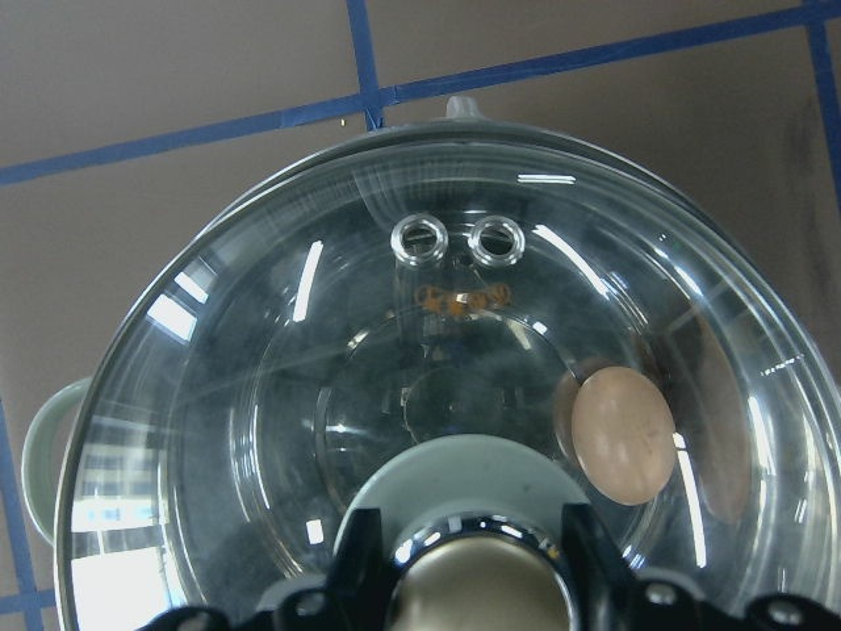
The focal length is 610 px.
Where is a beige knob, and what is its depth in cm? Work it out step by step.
Pixel: (476, 584)
Endpoints: (398, 583), (559, 583)
Size in pixels = 559 - 398 = 161 px
Actual size ~ 3.4 cm
Depth = focal length * actual size / size in pixels = 610 * 3.4 / 161 = 12.9 cm
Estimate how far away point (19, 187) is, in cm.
34.0
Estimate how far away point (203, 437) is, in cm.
22.5
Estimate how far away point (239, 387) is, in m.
0.232
